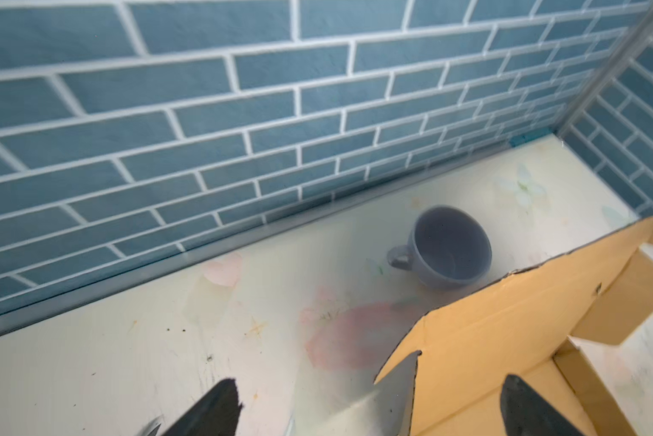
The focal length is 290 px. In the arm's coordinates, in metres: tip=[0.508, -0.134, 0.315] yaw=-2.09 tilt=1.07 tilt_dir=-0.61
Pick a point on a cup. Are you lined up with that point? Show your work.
Cup: pixel (450, 227)
Spot straight below the gripper: (325, 412)
Error right in the picture ≈ 0.175 m
Error up in the picture ≈ 0.229 m
Picture right, in the arm's axes = (cos(yaw), sin(yaw)) = (cos(-2.09), sin(-2.09)) = (-0.496, -0.868)
Picture up, in the arm's axes = (-sin(yaw), cos(yaw)) = (0.868, -0.496)
Move = error right * picture right + error up * picture up = 0.175 * (-0.496, -0.868) + 0.229 * (0.868, -0.496) = (0.112, -0.265) m
New position = tip + move = (0.508, -0.134) + (0.112, -0.265) = (0.620, -0.399) m
Length of the move = sqrt(0.112^2 + (-0.265)^2) = 0.288 m
Lined up (within 0.02 m)? 0.288 >= 0.02, so no
